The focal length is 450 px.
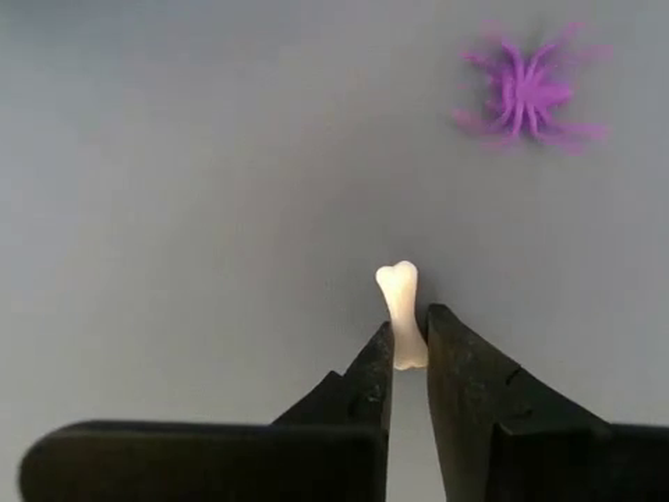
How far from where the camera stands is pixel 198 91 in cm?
10.1

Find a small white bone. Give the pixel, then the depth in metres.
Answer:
(397, 301), 0.103 metres

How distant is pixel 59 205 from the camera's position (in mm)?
106

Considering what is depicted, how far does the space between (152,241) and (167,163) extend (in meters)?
0.018

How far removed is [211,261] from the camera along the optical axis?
0.106 m

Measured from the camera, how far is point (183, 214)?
0.105 meters

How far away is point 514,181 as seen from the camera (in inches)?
3.91

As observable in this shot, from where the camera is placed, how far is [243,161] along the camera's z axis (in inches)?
4.03

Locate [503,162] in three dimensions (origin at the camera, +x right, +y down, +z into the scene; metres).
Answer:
(0.038, -0.020, 0.099)

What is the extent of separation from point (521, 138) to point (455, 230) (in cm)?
2.5

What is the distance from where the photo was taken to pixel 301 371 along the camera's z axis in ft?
0.357

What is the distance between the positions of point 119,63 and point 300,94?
0.041 meters

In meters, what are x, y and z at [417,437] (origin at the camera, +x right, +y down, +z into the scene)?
(0.020, 0.046, 0.109)

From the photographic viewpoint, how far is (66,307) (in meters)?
0.110
